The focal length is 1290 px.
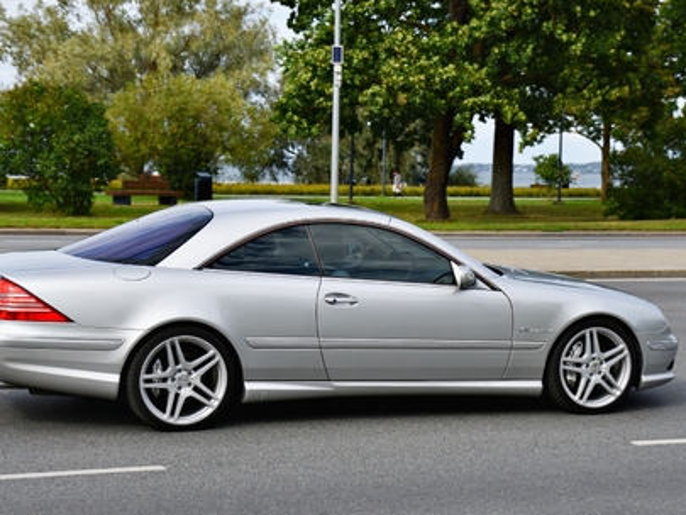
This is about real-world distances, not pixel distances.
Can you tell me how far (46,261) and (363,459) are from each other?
2536 mm

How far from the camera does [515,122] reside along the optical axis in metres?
37.2

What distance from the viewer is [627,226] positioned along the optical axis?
3531 centimetres

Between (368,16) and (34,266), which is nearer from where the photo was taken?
(34,266)

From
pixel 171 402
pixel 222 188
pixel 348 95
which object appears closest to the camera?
pixel 171 402

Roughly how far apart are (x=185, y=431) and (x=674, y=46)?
51.4m

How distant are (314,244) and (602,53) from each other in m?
29.4

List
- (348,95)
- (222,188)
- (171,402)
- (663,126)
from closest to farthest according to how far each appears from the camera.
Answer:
1. (171,402)
2. (348,95)
3. (663,126)
4. (222,188)

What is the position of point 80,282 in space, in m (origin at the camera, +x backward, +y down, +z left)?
(-8.18, 0.16, 1.64)

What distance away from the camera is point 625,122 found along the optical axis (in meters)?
47.2

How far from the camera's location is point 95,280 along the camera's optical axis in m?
8.20

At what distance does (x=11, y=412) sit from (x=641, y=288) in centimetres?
1139

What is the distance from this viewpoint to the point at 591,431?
8652 millimetres

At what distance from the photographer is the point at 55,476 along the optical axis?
7178 mm

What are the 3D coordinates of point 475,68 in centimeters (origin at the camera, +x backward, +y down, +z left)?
(-3518, -514, -360)

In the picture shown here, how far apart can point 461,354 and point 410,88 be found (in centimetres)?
2649

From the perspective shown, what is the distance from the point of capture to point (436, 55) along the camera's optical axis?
1388 inches

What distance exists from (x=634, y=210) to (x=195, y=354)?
35947 mm

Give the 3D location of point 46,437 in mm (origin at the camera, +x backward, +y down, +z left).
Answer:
(-8151, 1128, 1848)

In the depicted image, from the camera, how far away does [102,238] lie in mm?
9079

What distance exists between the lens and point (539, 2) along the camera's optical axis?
35.8 m

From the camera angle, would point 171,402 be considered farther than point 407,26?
No

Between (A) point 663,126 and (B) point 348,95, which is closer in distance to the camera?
(B) point 348,95
